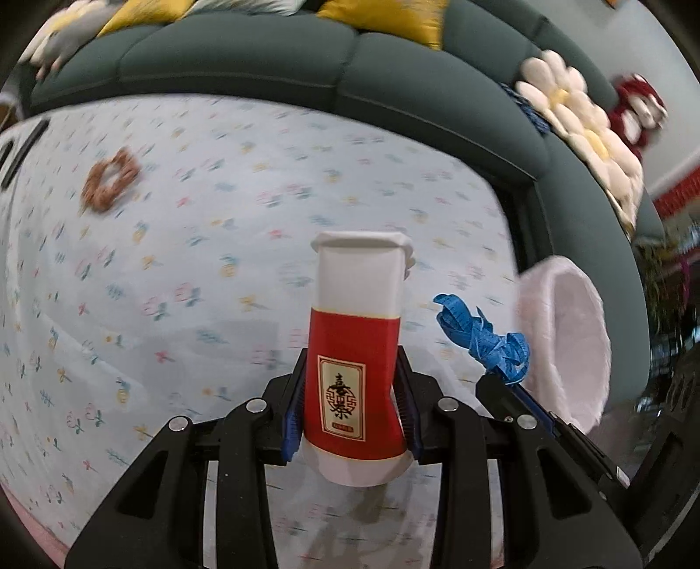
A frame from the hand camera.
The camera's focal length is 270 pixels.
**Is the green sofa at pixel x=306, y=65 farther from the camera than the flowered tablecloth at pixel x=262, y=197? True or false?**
True.

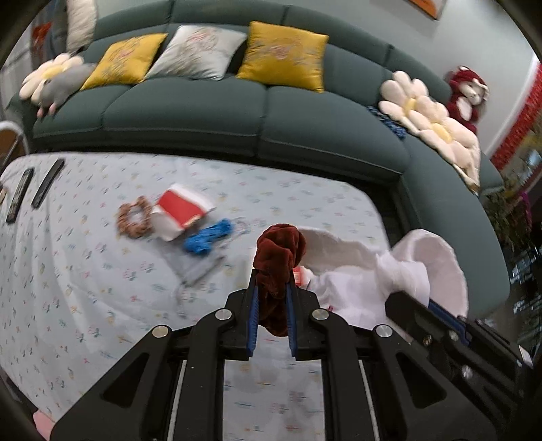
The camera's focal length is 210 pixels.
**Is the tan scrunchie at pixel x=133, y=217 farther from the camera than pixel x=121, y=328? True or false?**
True.

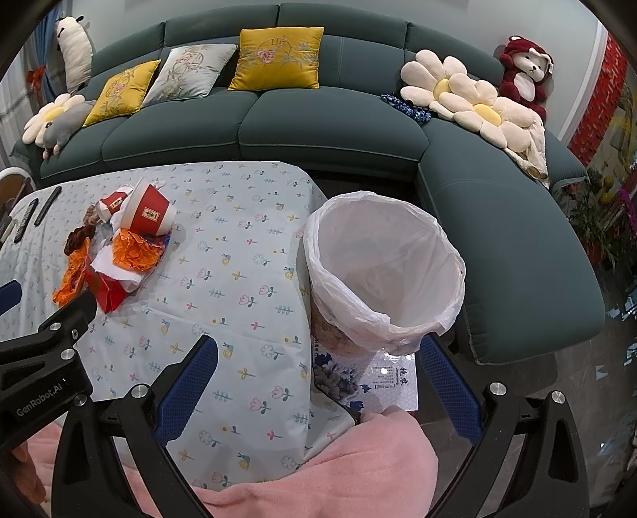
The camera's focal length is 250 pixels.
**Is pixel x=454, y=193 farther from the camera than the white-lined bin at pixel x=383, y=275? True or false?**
True.

